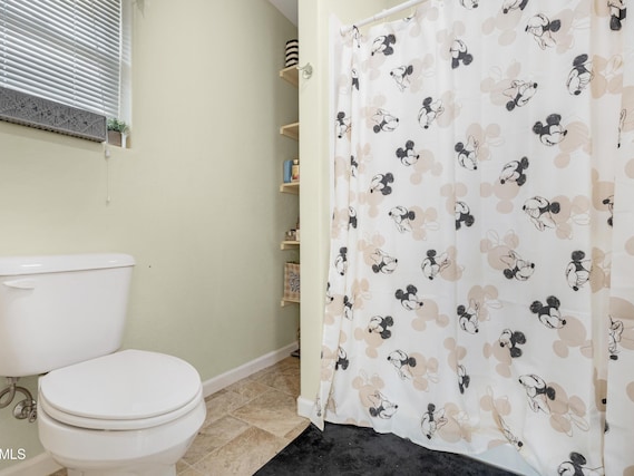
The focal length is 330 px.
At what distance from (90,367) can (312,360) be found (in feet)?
2.95

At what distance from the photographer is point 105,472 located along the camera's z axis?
82cm

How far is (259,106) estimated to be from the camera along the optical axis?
2086mm

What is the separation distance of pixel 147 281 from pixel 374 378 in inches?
43.1

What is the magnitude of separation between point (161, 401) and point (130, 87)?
1.30m

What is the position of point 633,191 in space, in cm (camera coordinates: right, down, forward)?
(90, -13, 100)

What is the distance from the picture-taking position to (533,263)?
3.87 feet

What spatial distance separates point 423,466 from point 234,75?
209cm

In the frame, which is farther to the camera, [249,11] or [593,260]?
[249,11]

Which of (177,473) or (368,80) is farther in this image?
(368,80)

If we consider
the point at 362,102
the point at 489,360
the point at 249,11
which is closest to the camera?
the point at 489,360

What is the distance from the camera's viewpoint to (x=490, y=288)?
1261 mm

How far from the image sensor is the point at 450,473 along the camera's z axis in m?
1.22

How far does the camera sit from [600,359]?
43.6 inches

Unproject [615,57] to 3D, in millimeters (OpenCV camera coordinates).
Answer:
(900, -546, 1054)

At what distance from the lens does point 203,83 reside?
1.73 metres

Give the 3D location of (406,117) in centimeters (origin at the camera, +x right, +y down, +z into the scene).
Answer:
(37, -50, 141)

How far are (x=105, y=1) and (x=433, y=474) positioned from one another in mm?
2262

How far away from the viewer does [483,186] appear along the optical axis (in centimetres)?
127

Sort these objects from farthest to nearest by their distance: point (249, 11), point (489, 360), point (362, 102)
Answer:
1. point (249, 11)
2. point (362, 102)
3. point (489, 360)

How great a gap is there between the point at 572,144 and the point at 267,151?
157cm

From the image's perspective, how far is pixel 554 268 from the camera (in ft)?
3.74

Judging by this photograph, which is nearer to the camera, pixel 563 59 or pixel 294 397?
pixel 563 59
